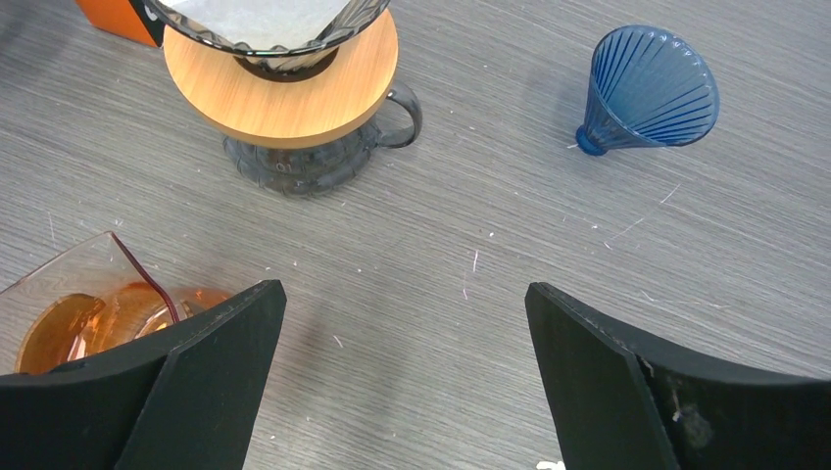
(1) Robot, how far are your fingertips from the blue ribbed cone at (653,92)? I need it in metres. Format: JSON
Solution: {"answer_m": 0.278}
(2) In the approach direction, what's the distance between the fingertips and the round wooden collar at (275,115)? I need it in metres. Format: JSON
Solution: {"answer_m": 0.099}
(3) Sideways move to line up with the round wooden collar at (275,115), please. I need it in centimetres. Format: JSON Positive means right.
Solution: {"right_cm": -6.3}
